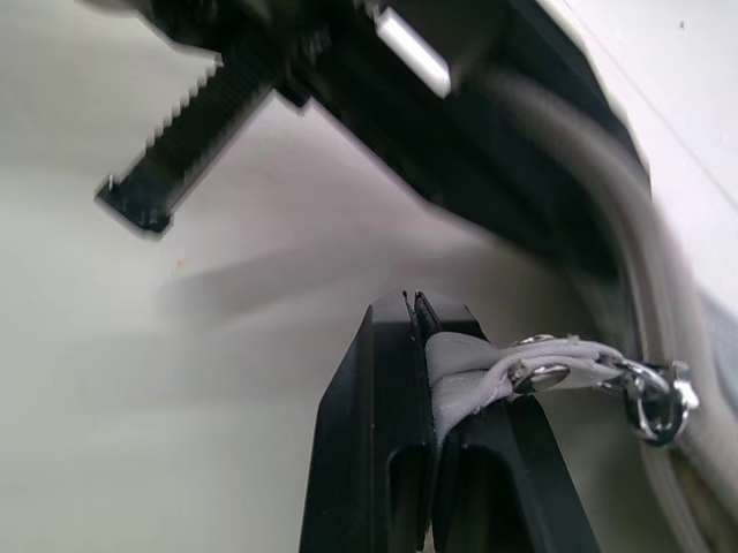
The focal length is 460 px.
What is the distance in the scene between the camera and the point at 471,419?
61 mm

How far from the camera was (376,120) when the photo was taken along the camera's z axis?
0.328ft

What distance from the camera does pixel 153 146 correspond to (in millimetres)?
96

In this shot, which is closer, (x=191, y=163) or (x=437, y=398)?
(x=437, y=398)

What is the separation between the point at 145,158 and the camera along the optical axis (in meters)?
0.096

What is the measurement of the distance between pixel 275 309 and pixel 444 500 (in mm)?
74

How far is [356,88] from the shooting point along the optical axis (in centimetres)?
9.7

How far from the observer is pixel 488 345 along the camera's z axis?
0.228ft

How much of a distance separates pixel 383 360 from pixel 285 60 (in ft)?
0.227

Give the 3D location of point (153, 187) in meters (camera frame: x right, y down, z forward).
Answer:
(-0.045, -0.019, 0.097)

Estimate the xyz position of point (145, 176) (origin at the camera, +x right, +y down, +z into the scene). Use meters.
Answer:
(-0.046, -0.021, 0.096)

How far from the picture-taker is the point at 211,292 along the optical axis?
0.122 m

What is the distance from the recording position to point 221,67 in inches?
3.81

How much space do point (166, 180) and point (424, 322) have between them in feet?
0.207

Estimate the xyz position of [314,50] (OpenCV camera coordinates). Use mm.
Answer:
(-10, -47, 95)

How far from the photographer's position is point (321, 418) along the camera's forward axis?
0.203ft

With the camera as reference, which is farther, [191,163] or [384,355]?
[191,163]

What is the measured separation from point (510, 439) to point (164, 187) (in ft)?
0.274

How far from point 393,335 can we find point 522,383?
0.066 feet

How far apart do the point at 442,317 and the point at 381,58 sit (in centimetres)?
5.3
